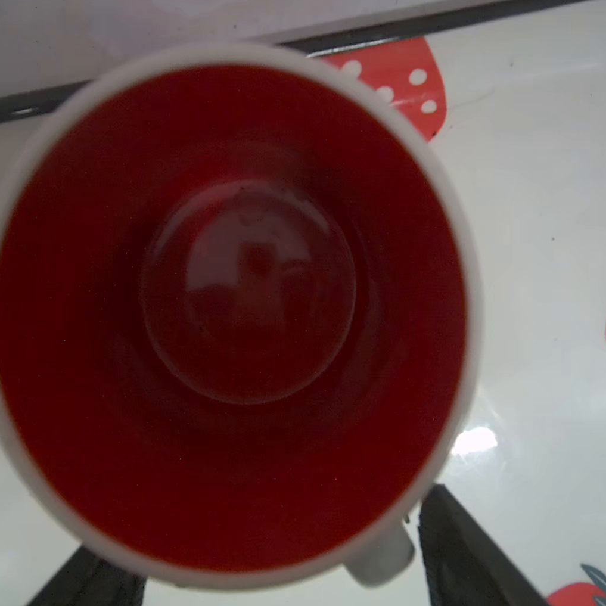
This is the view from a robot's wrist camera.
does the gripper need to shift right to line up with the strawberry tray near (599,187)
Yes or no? Yes.
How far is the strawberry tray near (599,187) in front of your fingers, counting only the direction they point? 9.0 centimeters.
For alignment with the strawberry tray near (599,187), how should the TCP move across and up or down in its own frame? Right by 12.0 centimeters, up by 5.0 centimeters.
